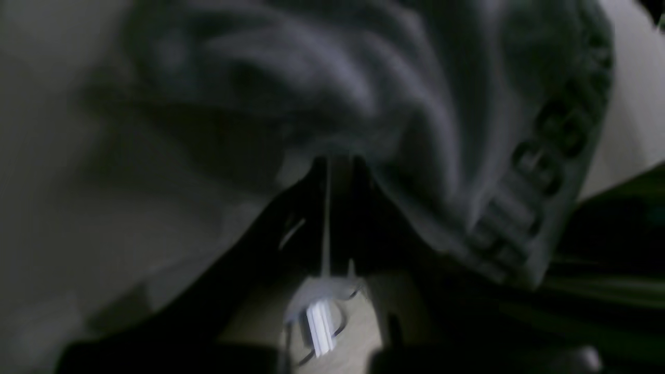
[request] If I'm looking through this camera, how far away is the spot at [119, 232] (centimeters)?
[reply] 11.4
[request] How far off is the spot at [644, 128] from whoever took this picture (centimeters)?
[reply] 27.6
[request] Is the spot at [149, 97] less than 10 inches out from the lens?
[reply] yep
